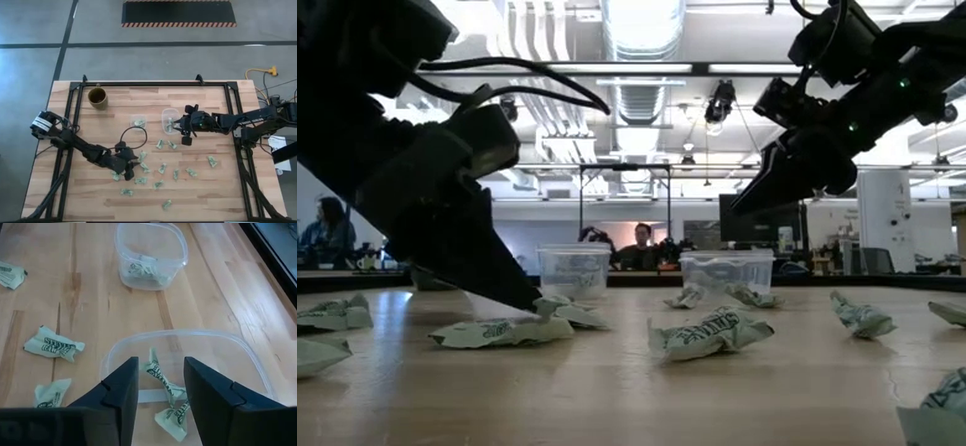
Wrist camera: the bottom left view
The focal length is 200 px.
[INFO] the spot at (271, 295) range from camera: 33.4 centimeters.
[INFO] range the spot at (178, 339) to the spot at (166, 436): 10.6 centimeters.
[INFO] farther from lens, the spot at (1, 343) or the spot at (114, 279): The spot at (114, 279).
[INFO] closer one (the spot at (166, 436), the spot at (178, 339)): The spot at (166, 436).
[INFO] the spot at (271, 295) distance from the spot at (15, 314): 36.8 centimeters.
[INFO] measured depth of the spot at (15, 314): 20.5 centimeters.
